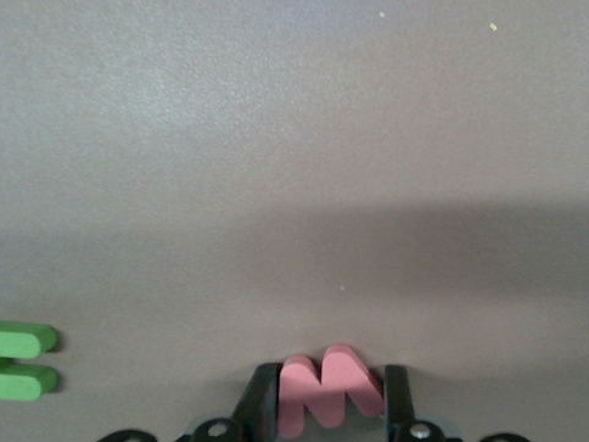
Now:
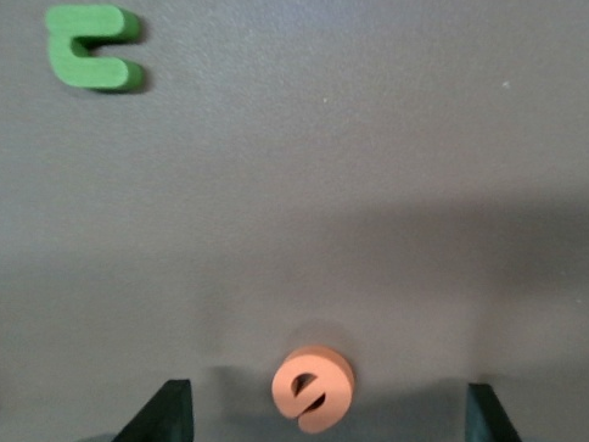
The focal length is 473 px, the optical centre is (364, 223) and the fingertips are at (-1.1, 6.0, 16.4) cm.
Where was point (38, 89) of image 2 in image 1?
out of view
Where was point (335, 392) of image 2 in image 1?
out of view
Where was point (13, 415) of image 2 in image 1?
out of view
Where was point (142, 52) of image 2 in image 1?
[58, 359]
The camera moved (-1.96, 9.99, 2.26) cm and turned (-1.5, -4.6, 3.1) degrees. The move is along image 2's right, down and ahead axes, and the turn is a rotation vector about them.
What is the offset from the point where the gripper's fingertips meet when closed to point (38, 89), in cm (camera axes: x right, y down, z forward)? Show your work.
Same point in image 1: out of view, so can't triangulate
Depth ≈ 15.0 cm
Right of the camera ≈ -10.5 cm
Down from the camera ≈ -4.3 cm
Offset = (right, down, depth) − fingertips = (-10.5, -4.3, 15.0) − (-1.1, 6.0, 16.4) = (-9.4, -10.3, -1.4) cm
If I closed now, would that point be between the fingertips? no
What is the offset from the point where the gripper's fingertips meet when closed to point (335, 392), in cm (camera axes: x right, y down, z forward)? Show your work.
Same point in image 1: out of view, so can't triangulate
Depth ≈ 15.0 cm
Right of the camera = (x − centre x) × depth / focal length = (335 − 364) × 15.0 / 473 = -0.9 cm
Down from the camera = (y − centre y) × depth / focal length = (392 − 223) × 15.0 / 473 = 5.4 cm
Offset = (right, down, depth) − fingertips = (-0.9, 5.4, 15.0) − (-1.1, 6.0, 16.4) = (0.2, -0.6, -1.4) cm
If I closed now, would that point be between the fingertips? yes
